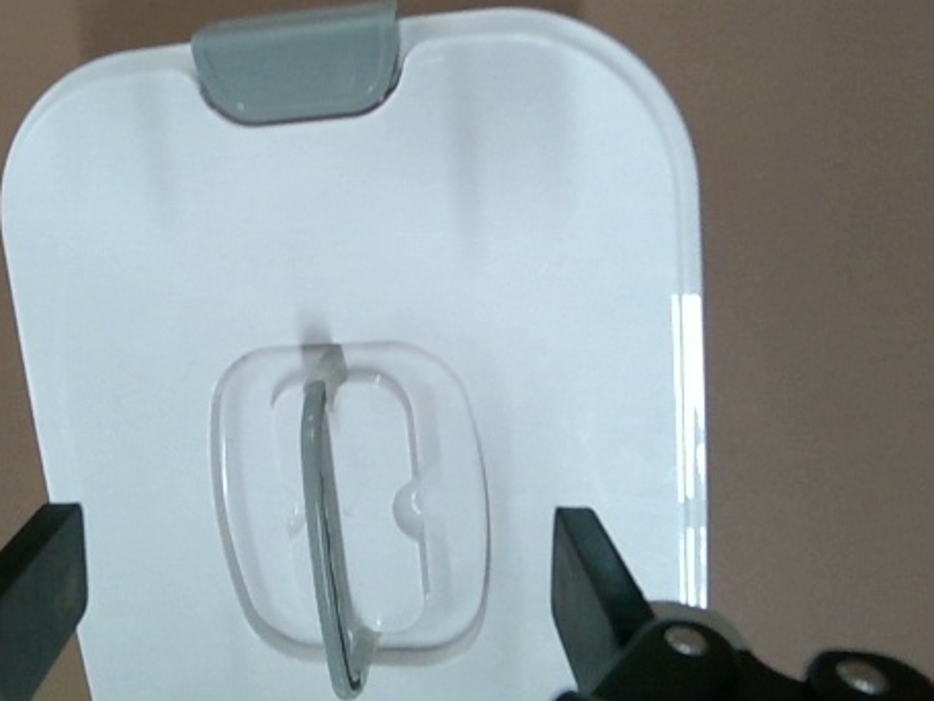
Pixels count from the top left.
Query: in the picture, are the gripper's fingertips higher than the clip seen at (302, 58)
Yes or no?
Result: no
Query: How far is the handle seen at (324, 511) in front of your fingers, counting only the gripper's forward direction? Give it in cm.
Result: approx. 10.8 cm
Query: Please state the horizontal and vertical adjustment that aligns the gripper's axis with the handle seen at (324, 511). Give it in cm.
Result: left by 0.5 cm and down by 3.8 cm
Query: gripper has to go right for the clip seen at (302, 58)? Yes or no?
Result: no
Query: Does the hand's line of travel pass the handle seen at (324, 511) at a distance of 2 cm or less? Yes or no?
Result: no
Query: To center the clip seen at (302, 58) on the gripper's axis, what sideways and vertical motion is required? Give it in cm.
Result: left by 1.0 cm and up by 11.3 cm
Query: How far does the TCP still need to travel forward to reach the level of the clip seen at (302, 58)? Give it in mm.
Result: approx. 88 mm
